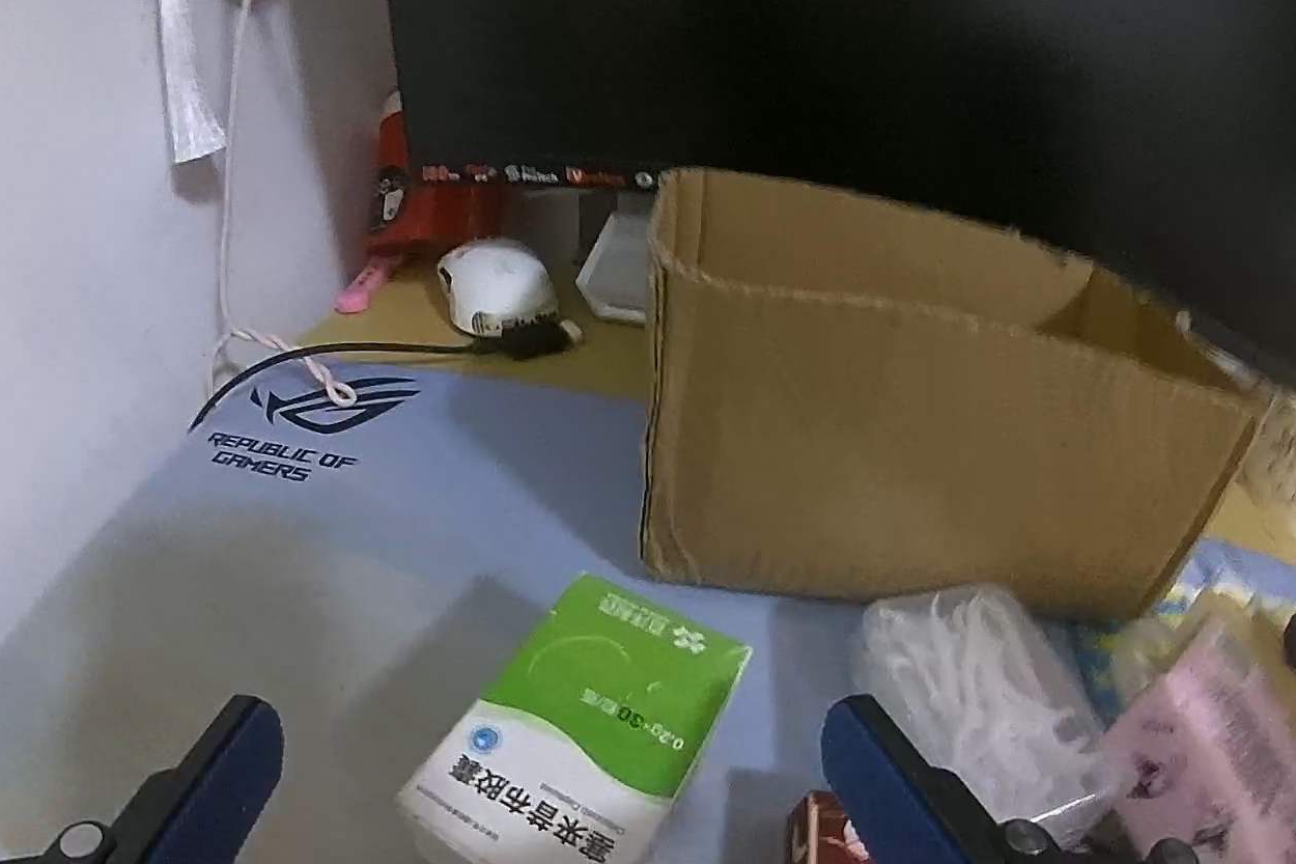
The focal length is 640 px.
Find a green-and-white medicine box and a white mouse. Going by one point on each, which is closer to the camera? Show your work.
Green-and-white medicine box: at (547, 792), depth ~ 11.4 cm
White mouse: at (496, 282), depth ~ 34.4 cm
Compare the depths: 11.4 < 34.4
Closer: green-and-white medicine box
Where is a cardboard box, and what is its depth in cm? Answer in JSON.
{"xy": [899, 398], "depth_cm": 14.1}
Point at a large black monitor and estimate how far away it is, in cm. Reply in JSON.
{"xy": [1008, 94], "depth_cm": 18.2}
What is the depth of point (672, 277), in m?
0.144
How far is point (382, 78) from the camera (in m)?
0.415
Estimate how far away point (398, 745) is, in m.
0.172
